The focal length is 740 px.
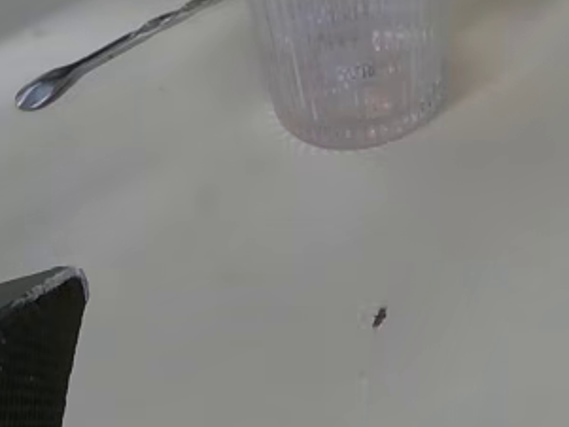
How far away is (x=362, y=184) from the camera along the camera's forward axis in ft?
0.907

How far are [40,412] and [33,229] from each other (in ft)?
0.694

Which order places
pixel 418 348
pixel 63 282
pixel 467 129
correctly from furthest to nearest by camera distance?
1. pixel 467 129
2. pixel 418 348
3. pixel 63 282

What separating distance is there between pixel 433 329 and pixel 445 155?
0.076m

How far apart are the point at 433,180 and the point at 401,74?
4.0 cm

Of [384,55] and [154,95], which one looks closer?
[384,55]

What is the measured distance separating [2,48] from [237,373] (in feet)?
0.742

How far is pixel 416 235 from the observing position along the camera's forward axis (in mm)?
257

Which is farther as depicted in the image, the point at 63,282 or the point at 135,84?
the point at 135,84

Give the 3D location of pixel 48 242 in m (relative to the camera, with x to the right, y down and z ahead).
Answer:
(-0.089, 0.011, 0.278)

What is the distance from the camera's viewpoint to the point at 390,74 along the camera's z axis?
10.44 inches

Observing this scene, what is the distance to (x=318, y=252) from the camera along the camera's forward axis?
258 millimetres

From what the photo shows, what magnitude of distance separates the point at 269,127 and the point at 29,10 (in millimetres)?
166

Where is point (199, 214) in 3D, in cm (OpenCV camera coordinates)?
(-3.2, 0.0, 27.7)

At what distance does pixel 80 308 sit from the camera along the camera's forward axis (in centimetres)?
9.9

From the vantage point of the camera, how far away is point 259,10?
25.9 centimetres

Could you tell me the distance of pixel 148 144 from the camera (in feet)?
1.002

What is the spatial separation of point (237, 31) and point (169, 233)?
11.8 cm

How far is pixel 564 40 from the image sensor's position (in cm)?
30.9

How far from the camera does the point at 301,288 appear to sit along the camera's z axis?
9.81 inches

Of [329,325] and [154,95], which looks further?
[154,95]

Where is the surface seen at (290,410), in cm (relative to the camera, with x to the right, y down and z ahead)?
(0.1, 5.8, 22.0)

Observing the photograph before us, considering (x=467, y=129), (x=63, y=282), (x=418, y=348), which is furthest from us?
(x=467, y=129)
